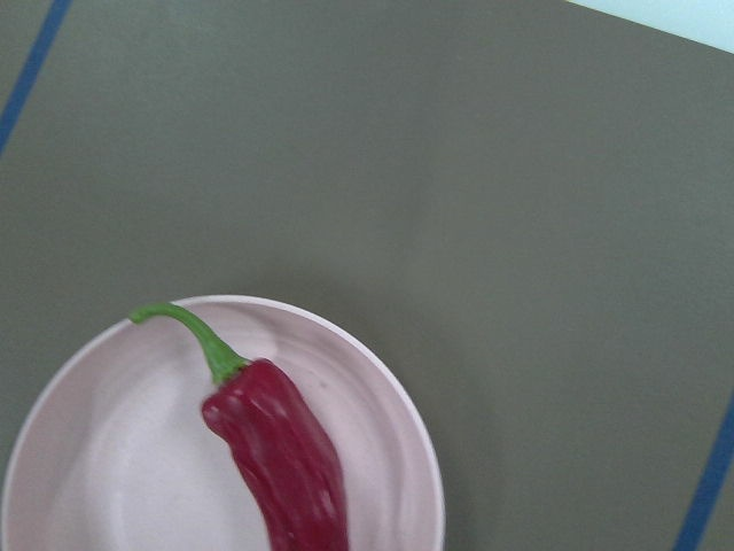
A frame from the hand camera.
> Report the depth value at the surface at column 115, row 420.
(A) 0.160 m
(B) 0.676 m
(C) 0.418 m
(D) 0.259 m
D
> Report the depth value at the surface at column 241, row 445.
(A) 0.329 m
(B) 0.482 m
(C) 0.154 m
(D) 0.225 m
D
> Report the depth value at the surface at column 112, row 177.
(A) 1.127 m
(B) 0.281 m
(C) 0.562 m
B
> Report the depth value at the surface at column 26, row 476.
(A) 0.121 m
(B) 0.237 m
B
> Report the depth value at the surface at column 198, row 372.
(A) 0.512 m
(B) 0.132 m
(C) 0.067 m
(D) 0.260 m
D
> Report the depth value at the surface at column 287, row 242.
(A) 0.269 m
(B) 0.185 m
A
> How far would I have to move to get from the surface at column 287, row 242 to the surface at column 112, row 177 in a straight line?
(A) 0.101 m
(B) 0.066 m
A
